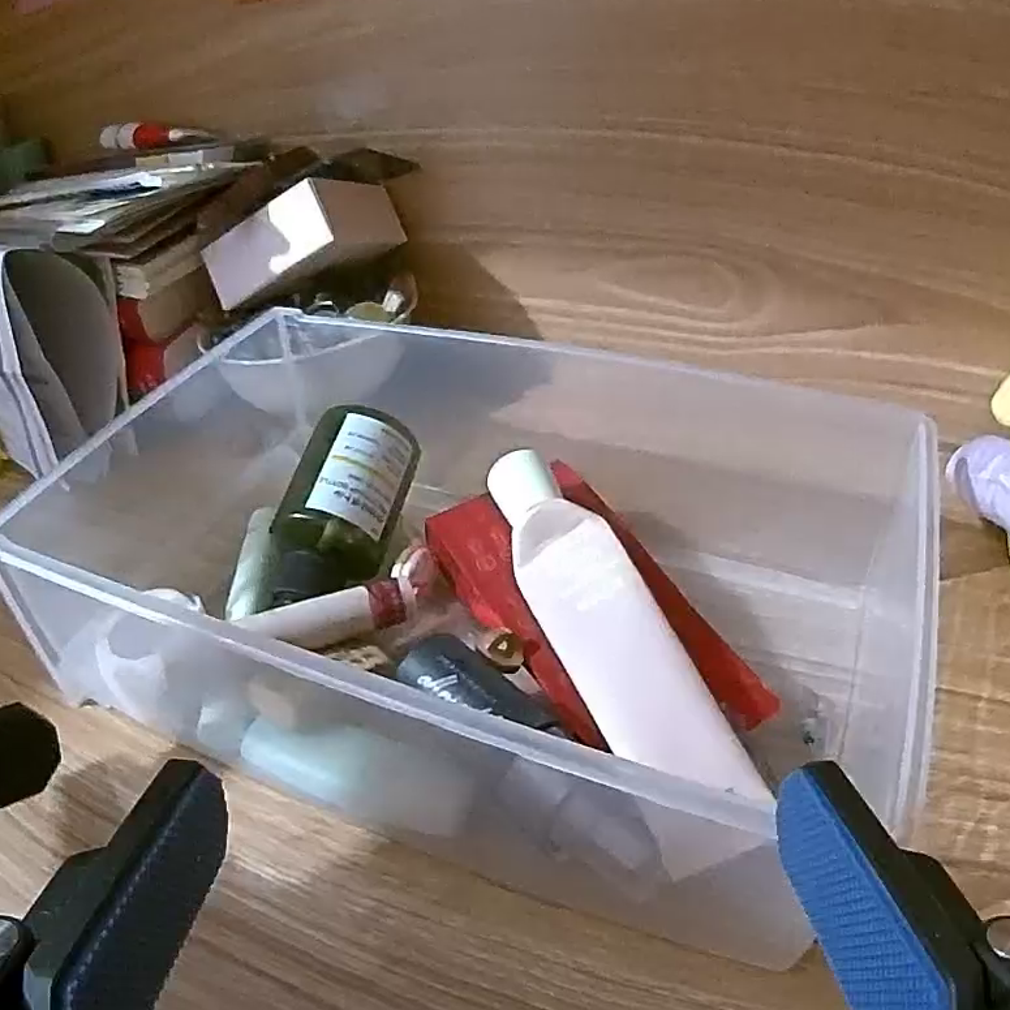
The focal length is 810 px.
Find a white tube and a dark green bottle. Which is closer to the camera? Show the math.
White tube: at (614, 630), depth ≈ 21.5 cm
Dark green bottle: at (344, 493), depth ≈ 26.2 cm
Depths: 21.5 < 26.2
Answer: white tube
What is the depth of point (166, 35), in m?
0.35
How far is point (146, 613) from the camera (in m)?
0.18
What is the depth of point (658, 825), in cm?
14.6
